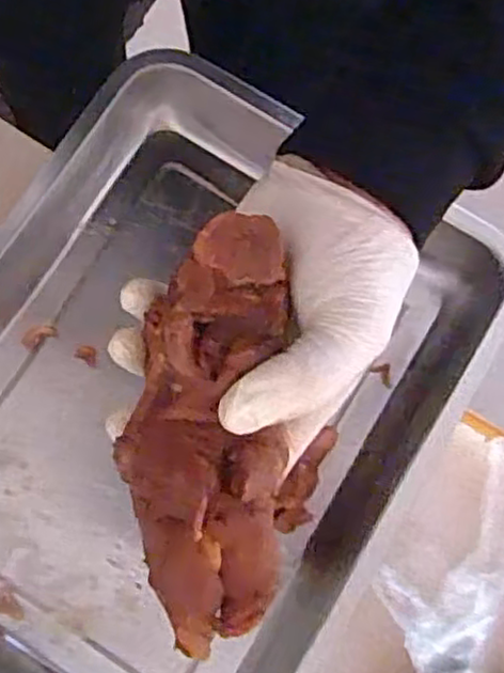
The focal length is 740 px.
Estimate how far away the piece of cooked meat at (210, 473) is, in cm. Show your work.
Edges: (238, 213), (196, 661)
True span ~ 17.3 cm
Span in pixels = sqrt((238 - 196)**2 + (661 - 213)**2) = 450 px
Depth = focal length * true span / span in pixels = 740 * 17.3 / 450 = 28.4 cm
